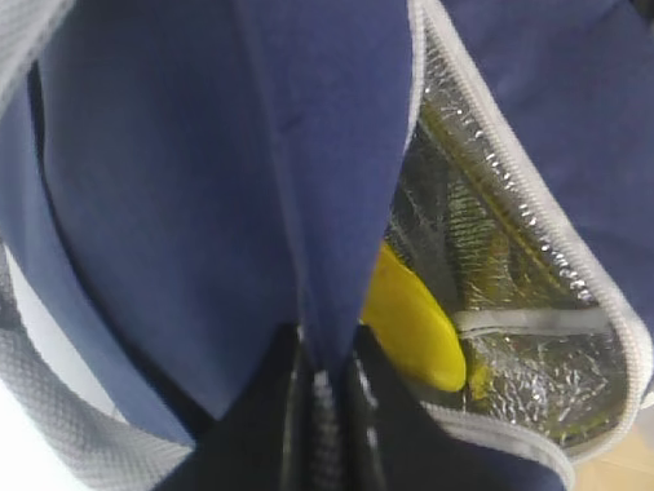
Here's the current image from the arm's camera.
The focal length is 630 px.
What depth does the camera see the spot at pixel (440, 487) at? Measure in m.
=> About 0.071 m.
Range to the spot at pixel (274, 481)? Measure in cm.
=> Roughly 7.2 cm.
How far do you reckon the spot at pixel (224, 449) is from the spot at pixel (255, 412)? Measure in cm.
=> It comes to 0.9 cm.
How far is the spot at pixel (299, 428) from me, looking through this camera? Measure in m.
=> Roughly 0.090 m.
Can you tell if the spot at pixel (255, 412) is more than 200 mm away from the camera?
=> No.
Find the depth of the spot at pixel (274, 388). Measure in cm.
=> 9.3 cm from the camera.
